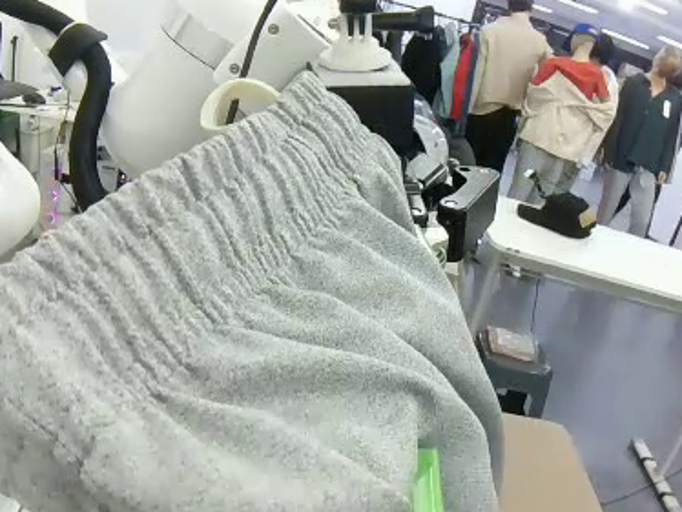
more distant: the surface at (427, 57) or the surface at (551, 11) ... The surface at (551, 11)
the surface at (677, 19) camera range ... 5.74 m
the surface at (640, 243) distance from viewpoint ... 2.21 m
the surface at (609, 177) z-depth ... 4.30 m
